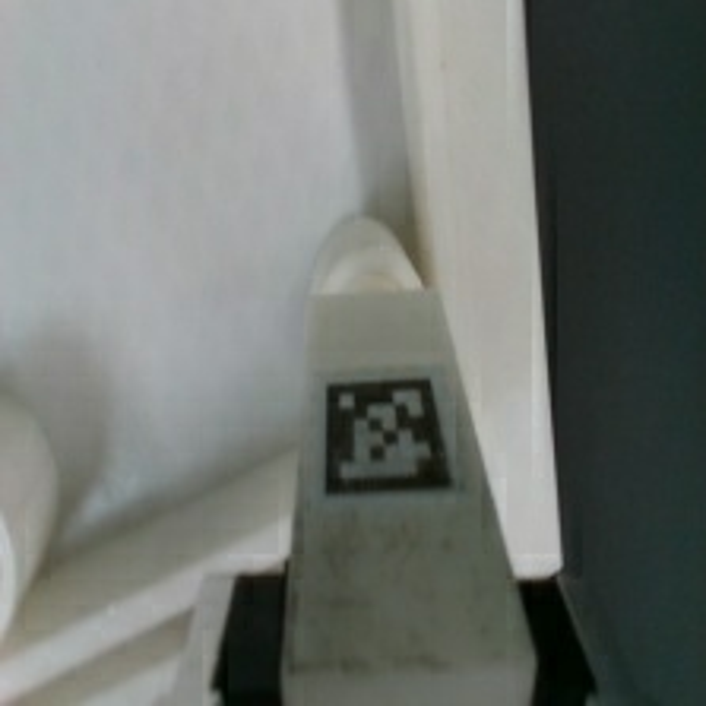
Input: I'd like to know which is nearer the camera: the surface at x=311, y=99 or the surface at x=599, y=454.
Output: Closer: the surface at x=311, y=99
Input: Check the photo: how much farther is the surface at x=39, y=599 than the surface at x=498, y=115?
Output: The surface at x=39, y=599 is 29 millimetres farther back.
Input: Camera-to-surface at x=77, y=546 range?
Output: Somewhere near 159 millimetres.
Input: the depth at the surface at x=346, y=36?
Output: Maybe 140 millimetres.
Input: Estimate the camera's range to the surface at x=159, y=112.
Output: About 140 millimetres.
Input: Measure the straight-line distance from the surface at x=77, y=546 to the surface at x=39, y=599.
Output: Looks like 13 millimetres.
